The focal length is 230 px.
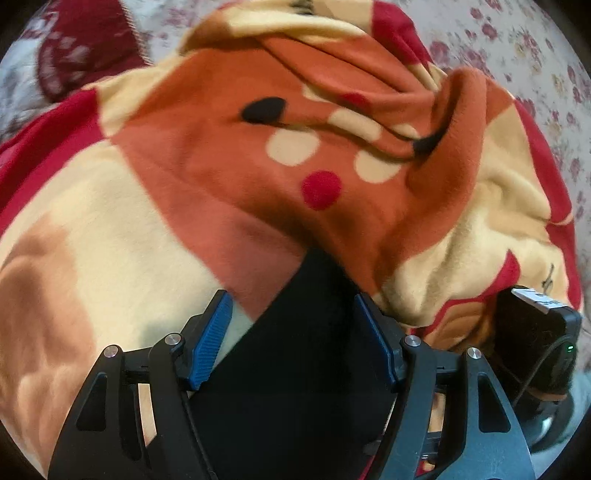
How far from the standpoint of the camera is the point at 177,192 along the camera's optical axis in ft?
0.405

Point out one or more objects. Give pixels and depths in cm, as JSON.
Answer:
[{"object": "blanket", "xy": [229, 177], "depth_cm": 14.4}, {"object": "pants", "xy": [307, 355], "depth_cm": 11.1}]

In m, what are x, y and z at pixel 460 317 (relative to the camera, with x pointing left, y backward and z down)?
(-0.139, -0.143, 0.064)

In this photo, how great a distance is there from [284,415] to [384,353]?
0.066 meters

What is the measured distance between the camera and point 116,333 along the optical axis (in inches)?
3.21

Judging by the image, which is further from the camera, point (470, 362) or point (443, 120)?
point (443, 120)

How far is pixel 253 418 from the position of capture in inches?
3.50

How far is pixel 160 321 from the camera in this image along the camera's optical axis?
9.6 cm

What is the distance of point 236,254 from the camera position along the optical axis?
5.18 inches

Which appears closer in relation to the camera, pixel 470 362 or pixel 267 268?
pixel 470 362

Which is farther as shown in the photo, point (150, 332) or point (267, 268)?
point (267, 268)

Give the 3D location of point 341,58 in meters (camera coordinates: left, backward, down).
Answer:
(-0.032, -0.114, -0.123)

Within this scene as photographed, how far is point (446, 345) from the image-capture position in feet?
0.501

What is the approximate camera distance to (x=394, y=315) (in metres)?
0.133

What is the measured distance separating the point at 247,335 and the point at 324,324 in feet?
0.138

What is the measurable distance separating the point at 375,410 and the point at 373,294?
0.080 meters

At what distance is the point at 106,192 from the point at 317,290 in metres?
0.136

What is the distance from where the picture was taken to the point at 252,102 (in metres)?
0.136
